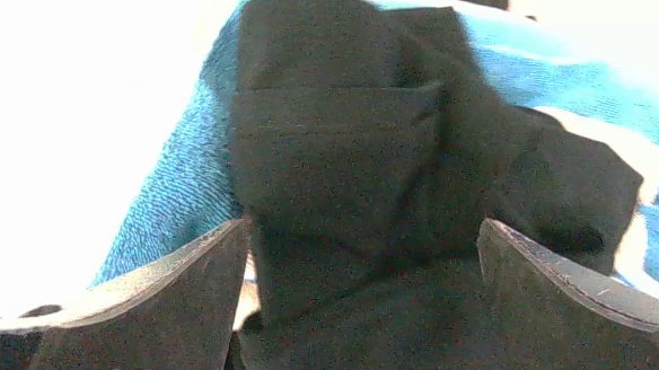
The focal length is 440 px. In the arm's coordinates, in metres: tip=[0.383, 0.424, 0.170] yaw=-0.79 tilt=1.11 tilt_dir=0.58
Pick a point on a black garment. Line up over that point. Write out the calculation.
Black garment: at (339, 131)
Going straight down, the gripper lands at: (342, 225)
Error right in the picture ≈ -0.006 m
Error up in the picture ≈ 0.033 m
Picture right, in the arm's axes = (cos(yaw), sin(yaw)) = (cos(-0.79), sin(-0.79)) = (0.704, -0.710)
Picture up, in the arm's axes = (-sin(yaw), cos(yaw)) = (0.710, 0.704)
Move = error right * picture right + error up * picture up = -0.006 * (0.704, -0.710) + 0.033 * (0.710, 0.704) = (0.019, 0.027) m
Goal = tip + move = (0.383, 0.424) + (0.019, 0.027) = (0.402, 0.451) m
Distance to move = sqrt(0.019^2 + 0.027^2) = 0.033 m
Lined up to begin with (within 0.02 m)? 0.033 >= 0.02, so no
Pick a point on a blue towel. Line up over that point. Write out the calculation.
Blue towel: at (179, 177)
Going straight down, the gripper lands at: (342, 225)
Error right in the picture ≈ -0.058 m
Error up in the picture ≈ 0.018 m
Picture right, in the arm's axes = (cos(yaw), sin(yaw)) = (cos(-0.79), sin(-0.79)) = (0.704, -0.710)
Picture up, in the arm's axes = (-sin(yaw), cos(yaw)) = (0.710, 0.704)
Move = error right * picture right + error up * picture up = -0.058 * (0.704, -0.710) + 0.018 * (0.710, 0.704) = (-0.028, 0.054) m
Goal = tip + move = (0.383, 0.424) + (-0.028, 0.054) = (0.355, 0.478) m
Distance to move = sqrt((-0.028)^2 + 0.054^2) = 0.061 m
Lined up to begin with (within 0.02 m)? 0.061 >= 0.02, so no
